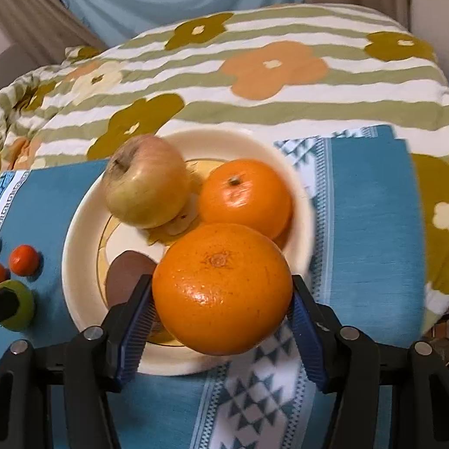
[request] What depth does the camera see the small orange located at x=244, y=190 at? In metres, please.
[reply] Somewhere near 0.154 m.
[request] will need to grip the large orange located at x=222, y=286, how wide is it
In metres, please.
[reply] About 0.052 m across.
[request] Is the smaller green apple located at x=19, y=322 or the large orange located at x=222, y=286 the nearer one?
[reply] The large orange sits closer.
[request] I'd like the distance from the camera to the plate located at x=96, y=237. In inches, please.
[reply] Its depth is about 8.9 in.
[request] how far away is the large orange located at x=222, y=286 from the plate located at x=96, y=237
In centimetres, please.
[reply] Close to 18.0 cm.
